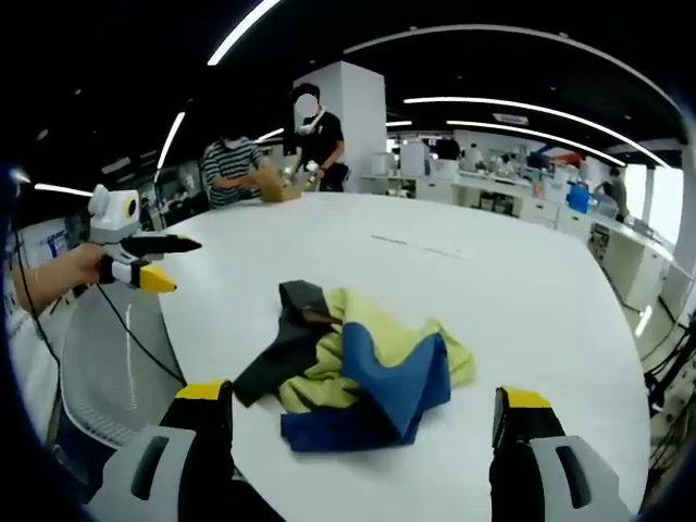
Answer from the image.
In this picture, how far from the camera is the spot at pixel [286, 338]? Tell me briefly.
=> Maybe 27.5 cm.
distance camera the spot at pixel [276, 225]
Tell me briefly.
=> 84.6 cm or so.
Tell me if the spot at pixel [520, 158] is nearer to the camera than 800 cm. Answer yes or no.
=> Yes
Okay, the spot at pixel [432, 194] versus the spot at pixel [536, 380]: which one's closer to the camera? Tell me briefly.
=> the spot at pixel [536, 380]
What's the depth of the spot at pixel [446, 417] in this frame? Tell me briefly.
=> 19.7 cm.
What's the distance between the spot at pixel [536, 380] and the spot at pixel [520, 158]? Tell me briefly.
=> Straight line: 604.6 cm.
